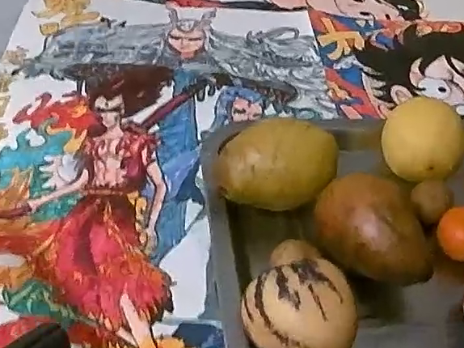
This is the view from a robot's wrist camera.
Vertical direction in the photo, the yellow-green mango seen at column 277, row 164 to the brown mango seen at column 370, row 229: down.
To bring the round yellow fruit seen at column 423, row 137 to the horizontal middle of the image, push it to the left.
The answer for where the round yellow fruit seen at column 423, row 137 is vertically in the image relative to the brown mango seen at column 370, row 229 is up.
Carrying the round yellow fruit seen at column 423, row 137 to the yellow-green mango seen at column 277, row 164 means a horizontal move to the left in the frame.
